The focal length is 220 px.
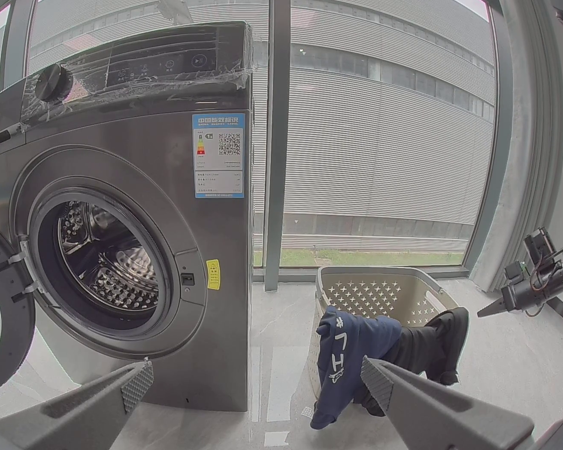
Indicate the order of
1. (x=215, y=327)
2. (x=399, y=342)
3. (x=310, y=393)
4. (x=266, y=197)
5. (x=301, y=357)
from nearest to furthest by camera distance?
(x=215, y=327), (x=399, y=342), (x=310, y=393), (x=301, y=357), (x=266, y=197)

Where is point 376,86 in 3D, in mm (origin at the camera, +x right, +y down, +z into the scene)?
(487, -696, 1003)

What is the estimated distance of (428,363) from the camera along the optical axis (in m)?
0.441

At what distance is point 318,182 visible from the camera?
3.685 ft

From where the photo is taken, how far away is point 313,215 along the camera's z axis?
1.179m

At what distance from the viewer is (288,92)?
0.830 m

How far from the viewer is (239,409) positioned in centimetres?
47.8

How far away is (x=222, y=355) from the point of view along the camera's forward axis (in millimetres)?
392

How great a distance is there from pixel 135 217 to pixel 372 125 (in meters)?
1.139

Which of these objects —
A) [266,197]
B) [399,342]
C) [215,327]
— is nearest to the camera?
[215,327]

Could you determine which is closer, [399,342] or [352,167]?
[399,342]

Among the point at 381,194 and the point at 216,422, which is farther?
the point at 381,194

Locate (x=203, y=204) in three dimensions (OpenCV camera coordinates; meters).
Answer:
(-0.107, -0.029, 0.295)

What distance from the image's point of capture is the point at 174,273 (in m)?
0.334

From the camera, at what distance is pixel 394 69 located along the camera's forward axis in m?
0.980

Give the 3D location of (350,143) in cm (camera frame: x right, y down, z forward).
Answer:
(34.7, -40.7, 108.0)

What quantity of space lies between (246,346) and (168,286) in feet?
0.623

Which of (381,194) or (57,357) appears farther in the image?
(381,194)

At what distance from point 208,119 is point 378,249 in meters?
1.273

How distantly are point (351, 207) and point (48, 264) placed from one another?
4.083ft

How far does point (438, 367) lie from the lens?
44.2cm

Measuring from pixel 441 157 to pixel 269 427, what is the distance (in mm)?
1539

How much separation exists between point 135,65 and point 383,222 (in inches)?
51.33
